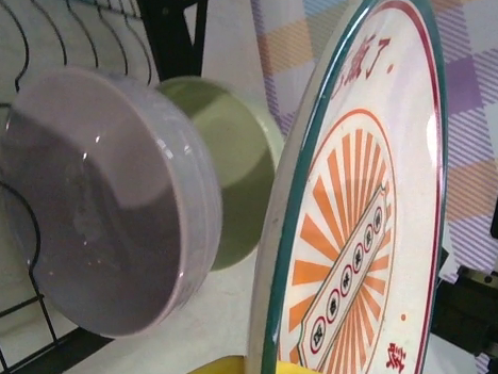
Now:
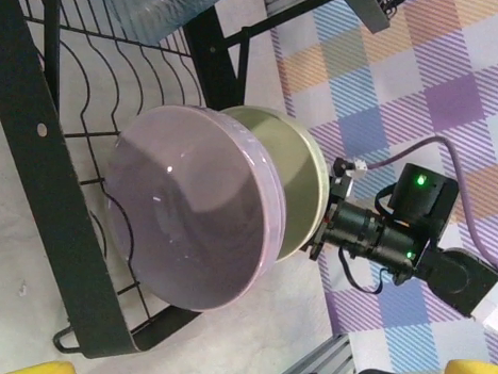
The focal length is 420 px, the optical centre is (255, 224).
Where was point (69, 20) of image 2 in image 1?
out of view
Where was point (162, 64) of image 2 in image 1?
[98, 25]
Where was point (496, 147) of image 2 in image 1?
[493, 139]
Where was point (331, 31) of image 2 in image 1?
[319, 4]
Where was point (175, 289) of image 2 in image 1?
[83, 306]
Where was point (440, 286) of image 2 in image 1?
moved
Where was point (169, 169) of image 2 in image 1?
[85, 154]
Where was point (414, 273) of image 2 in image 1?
moved
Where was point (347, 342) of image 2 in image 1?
hidden
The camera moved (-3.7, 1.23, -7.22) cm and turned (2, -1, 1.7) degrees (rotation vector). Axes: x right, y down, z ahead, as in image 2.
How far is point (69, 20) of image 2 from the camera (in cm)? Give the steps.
Same point in image 1: out of view, so can't triangulate
Depth by eye ≈ 34.5 cm
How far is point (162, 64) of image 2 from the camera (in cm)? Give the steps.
Same point in image 1: (98, 25)
Lens distortion: small
Without the rotation = (98, 25) rotated by (-2, 1, -1.7) degrees = (103, 48)
Shift in x = 103 − 162 = -59 px
Pixels from centre = 103 − 255 = -152 px
Depth = (focal length × move right − pixels from centre × move ahead) ÷ shift = (420 × (-3.7) − (-152) × (-7.22)) ÷ (-59) = (-1554 − 1097.44) ÷ (-59) = -2651.44 ÷ (-59) = 44.9 cm
